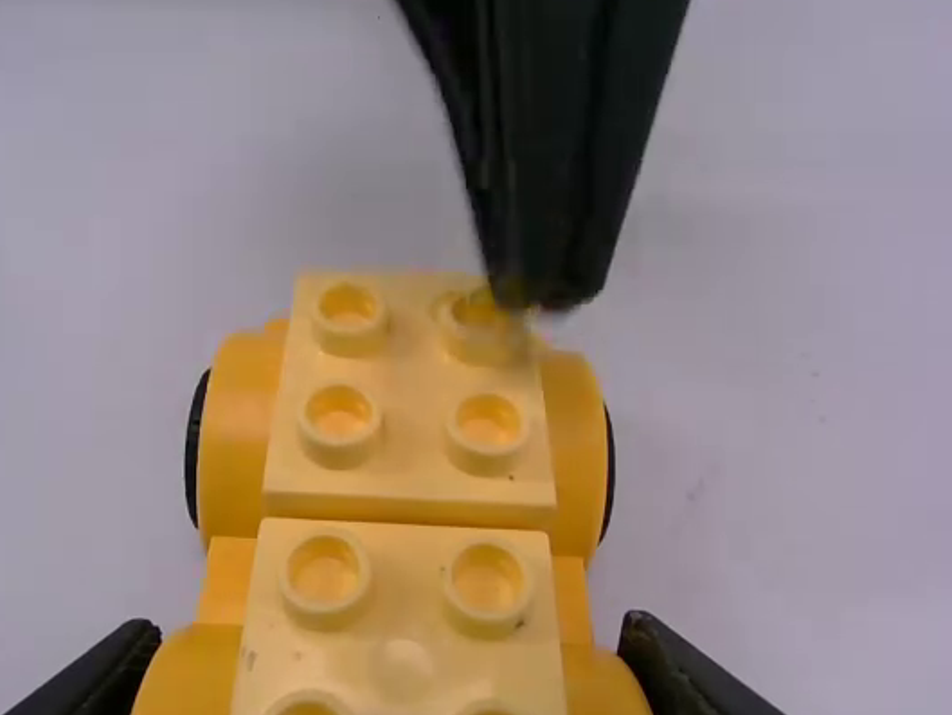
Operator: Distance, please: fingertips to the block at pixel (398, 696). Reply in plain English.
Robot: The distance separating the block at pixel (398, 696) from the fingertips is 3.1 centimeters.
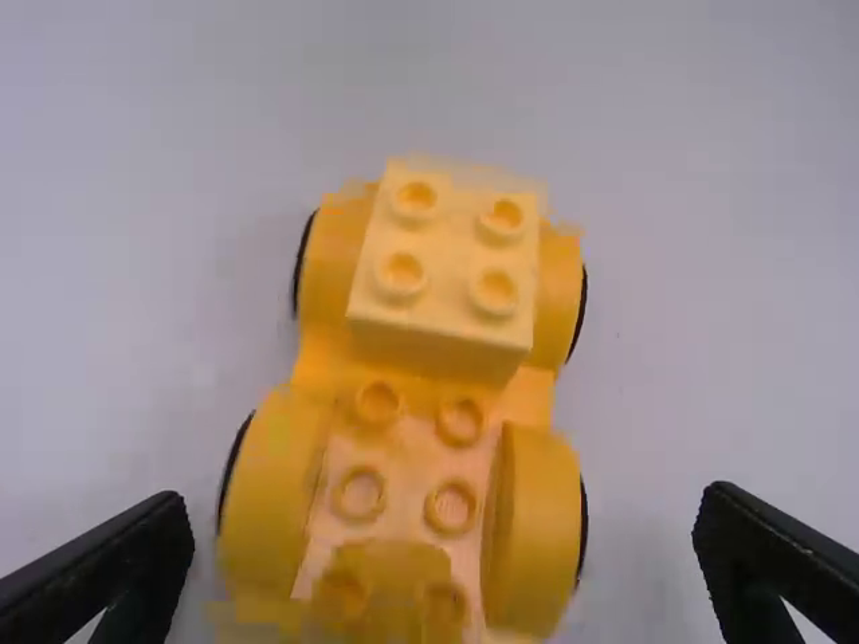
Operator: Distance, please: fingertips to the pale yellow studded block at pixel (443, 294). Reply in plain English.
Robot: The distance separating the pale yellow studded block at pixel (443, 294) from the fingertips is 4.0 centimeters.
